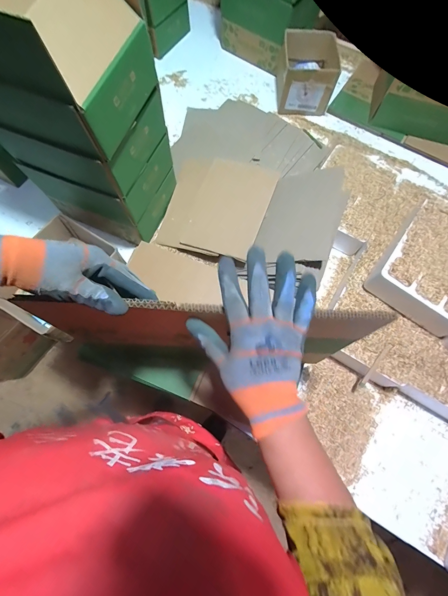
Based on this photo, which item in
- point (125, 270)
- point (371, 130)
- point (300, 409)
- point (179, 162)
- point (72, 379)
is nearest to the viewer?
point (300, 409)

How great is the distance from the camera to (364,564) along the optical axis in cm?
23.0

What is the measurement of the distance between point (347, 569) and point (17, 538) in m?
0.250

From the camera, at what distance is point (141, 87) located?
0.439m

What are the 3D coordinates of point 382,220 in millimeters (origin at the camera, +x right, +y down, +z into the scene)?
(368, -181, 637)

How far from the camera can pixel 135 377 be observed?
21.24 inches

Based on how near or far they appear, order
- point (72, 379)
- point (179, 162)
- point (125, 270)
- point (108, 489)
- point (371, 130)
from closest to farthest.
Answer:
point (108, 489), point (125, 270), point (179, 162), point (371, 130), point (72, 379)

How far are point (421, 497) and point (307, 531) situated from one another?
455mm

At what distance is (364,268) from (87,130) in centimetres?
56.5

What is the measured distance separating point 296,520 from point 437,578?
63.40 inches

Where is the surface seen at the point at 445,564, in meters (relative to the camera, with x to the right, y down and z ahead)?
(0.402, 0.483, 0.496)

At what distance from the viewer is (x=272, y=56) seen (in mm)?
837

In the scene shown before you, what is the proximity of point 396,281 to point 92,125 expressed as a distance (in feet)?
1.837

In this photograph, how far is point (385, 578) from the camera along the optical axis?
23.3 cm

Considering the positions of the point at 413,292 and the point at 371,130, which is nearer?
the point at 413,292

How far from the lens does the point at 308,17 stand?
80.8 cm

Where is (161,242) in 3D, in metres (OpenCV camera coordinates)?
(-0.155, -0.139, 0.683)

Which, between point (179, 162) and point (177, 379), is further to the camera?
point (179, 162)

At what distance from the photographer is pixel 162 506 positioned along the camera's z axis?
0.196 metres

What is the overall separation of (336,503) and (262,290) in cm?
20.8

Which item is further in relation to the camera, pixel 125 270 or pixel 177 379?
pixel 177 379

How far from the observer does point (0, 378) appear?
126.8cm

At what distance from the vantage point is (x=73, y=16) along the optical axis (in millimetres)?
378
